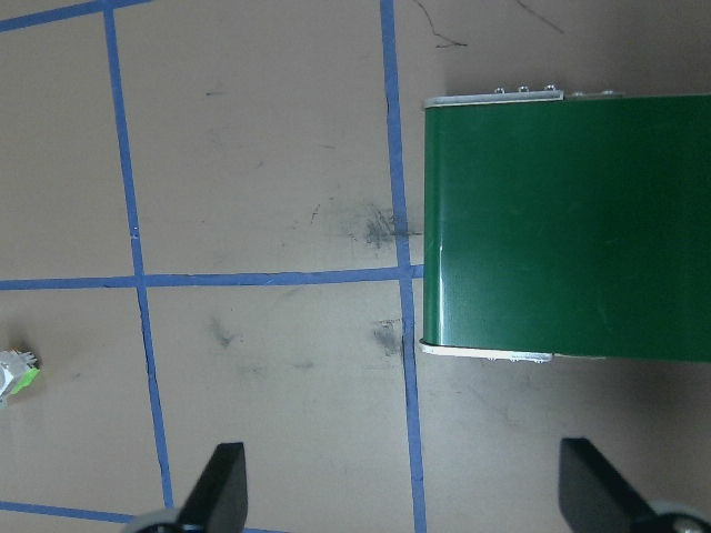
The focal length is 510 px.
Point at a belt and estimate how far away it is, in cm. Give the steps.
Position in the image: (568, 222)
Endpoints: (566, 98), (566, 354)
Size in the image = 354 - 98 = 256 px
Physical size ~ 15.1 cm
Depth = focal length * physical size / size in the image = 510 * 15.1 / 256 = 30.1 cm
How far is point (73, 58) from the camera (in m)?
0.454
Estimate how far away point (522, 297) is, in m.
0.314
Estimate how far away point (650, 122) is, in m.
0.286
